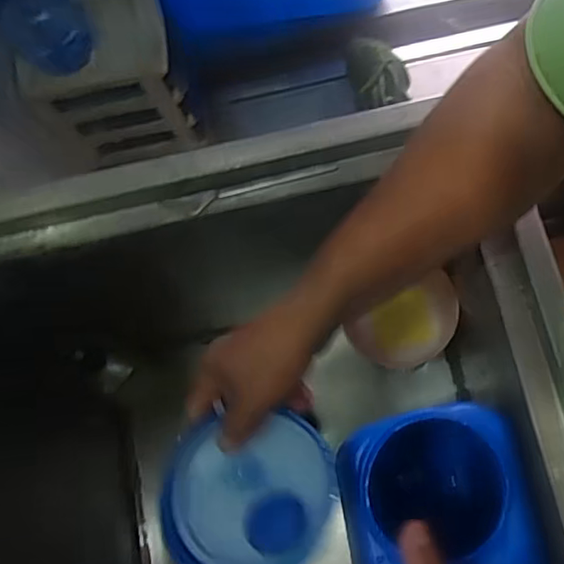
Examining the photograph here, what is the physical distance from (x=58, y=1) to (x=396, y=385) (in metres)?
0.656

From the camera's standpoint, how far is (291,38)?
891mm

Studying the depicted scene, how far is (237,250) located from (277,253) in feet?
0.216

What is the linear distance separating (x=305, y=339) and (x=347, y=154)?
232 mm

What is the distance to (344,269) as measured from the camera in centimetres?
35.8

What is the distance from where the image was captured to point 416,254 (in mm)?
355

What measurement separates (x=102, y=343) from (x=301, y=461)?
0.575 meters

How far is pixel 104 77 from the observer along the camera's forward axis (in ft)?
2.343

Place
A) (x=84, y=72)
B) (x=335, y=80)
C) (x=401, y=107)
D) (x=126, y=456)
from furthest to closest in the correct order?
(x=126, y=456) → (x=335, y=80) → (x=84, y=72) → (x=401, y=107)

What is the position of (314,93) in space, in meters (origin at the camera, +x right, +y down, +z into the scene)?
(0.059, -0.274, 0.842)

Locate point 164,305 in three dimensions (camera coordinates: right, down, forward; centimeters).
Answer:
(-17.3, 4.3, 94.6)

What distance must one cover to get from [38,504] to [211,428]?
22.54 inches

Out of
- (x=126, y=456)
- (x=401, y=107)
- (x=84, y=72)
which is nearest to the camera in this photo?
(x=401, y=107)

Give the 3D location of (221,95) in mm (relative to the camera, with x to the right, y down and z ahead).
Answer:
(-73, -267, 861)

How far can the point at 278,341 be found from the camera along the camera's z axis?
0.369 m

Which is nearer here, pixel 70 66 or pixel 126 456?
pixel 70 66

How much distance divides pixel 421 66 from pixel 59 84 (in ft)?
1.564

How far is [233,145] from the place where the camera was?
0.537m

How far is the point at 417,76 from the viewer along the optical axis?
824 mm

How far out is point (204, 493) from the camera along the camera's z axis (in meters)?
0.416

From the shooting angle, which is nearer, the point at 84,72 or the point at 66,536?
the point at 84,72

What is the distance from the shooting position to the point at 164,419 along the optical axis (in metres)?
0.929
